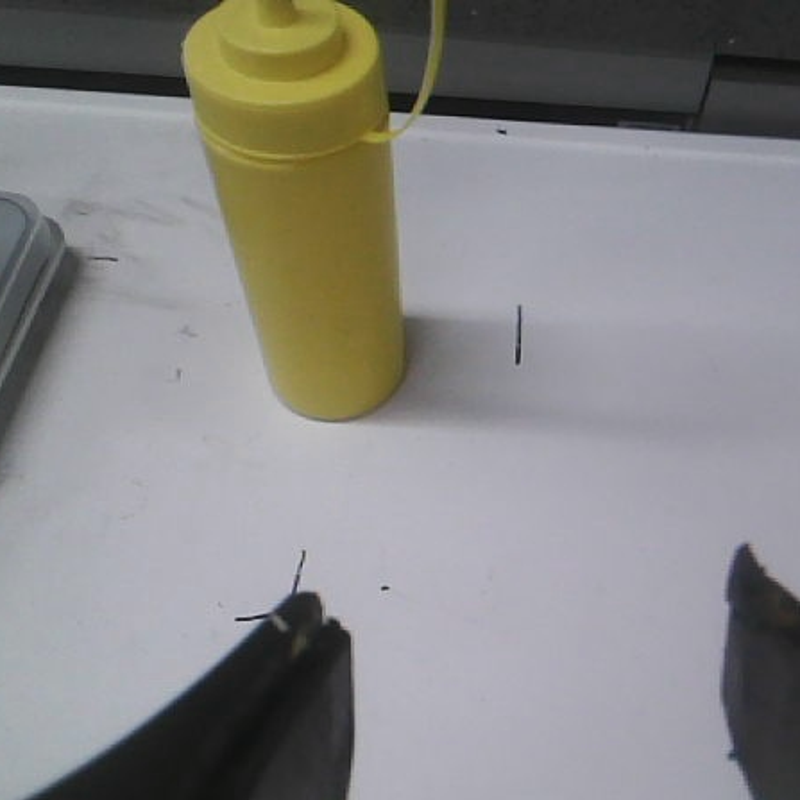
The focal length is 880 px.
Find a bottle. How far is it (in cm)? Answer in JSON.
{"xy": [283, 72], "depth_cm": 26.2}
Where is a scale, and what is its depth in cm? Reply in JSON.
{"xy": [6, 249], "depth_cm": 38.9}
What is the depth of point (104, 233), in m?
0.448
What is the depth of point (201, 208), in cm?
46.4
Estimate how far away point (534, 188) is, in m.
0.493
